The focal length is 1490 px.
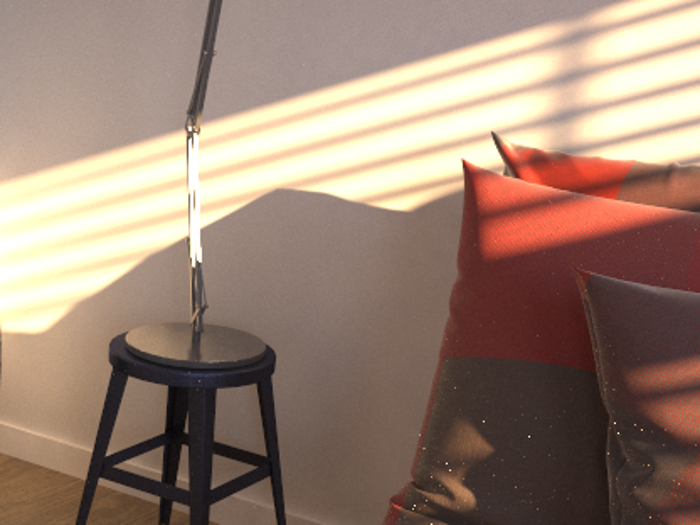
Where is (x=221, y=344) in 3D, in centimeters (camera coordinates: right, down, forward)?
(-26, 16, 295)

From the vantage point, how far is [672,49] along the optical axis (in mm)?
2688

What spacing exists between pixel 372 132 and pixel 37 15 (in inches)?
34.8

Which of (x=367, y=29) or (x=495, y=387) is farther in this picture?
(x=367, y=29)

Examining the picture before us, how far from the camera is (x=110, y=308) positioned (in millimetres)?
3397

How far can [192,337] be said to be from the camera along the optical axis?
2.95 meters

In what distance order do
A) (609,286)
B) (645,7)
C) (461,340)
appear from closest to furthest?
(609,286) < (461,340) < (645,7)

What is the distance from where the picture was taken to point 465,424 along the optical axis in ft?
7.02

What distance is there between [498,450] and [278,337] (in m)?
1.15

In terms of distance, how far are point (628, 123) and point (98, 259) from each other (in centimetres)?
128

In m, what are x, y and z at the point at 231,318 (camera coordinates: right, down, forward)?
(-0.26, 0.12, 3.24)

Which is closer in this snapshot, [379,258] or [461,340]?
[461,340]

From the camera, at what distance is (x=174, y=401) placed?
124 inches

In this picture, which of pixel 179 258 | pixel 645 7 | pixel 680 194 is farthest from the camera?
pixel 179 258

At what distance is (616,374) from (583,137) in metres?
0.90

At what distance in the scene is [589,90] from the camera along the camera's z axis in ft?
9.09

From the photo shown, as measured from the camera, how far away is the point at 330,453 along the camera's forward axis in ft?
10.4

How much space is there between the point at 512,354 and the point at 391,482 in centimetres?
101

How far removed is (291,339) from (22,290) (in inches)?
29.6

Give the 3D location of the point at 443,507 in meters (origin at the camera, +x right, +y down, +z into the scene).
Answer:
(0.13, 0.35, 2.11)

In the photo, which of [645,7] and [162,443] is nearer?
[645,7]

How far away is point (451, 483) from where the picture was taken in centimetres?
211

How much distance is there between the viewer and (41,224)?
3462 millimetres
